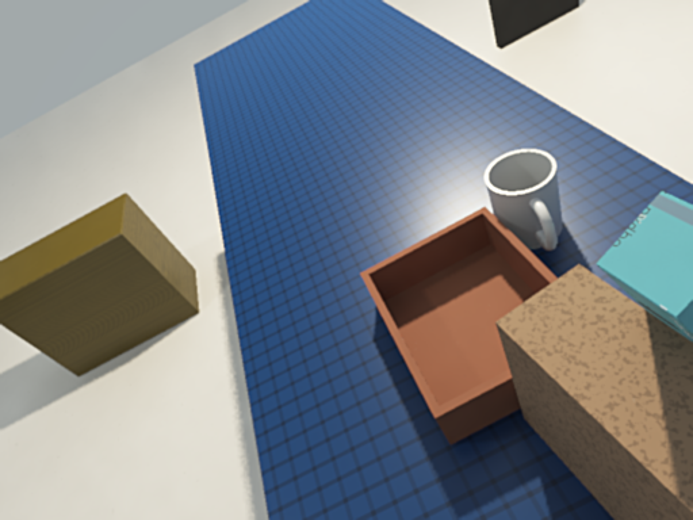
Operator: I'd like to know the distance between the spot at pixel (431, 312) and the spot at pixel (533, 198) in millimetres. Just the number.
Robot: 150
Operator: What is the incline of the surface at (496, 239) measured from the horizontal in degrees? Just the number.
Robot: 88
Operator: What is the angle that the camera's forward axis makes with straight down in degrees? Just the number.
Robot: 49
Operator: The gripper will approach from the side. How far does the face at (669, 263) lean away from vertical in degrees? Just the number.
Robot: 64
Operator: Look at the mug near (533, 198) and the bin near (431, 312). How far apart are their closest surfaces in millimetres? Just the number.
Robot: 6
